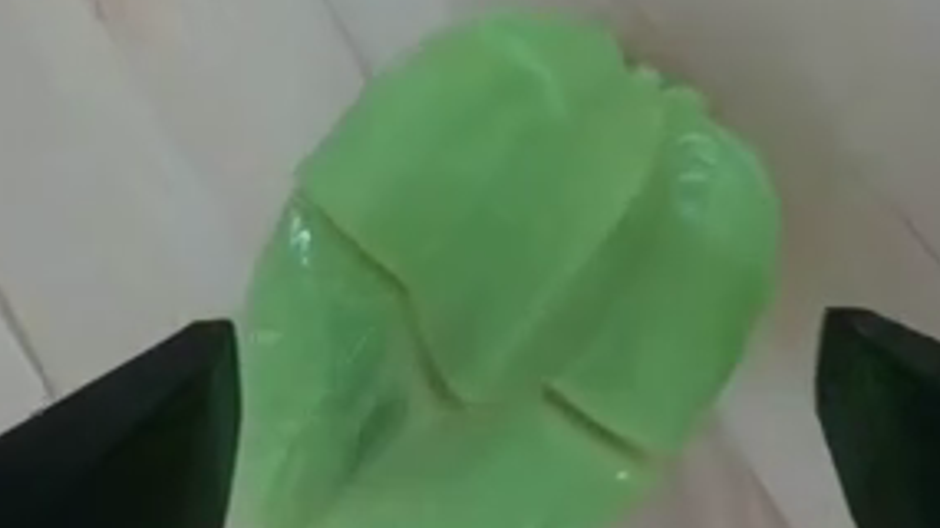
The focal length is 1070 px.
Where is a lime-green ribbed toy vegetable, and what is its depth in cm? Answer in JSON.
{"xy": [512, 282], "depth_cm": 11.3}
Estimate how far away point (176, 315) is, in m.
0.163
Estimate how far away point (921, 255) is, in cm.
13.0
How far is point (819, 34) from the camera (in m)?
0.130
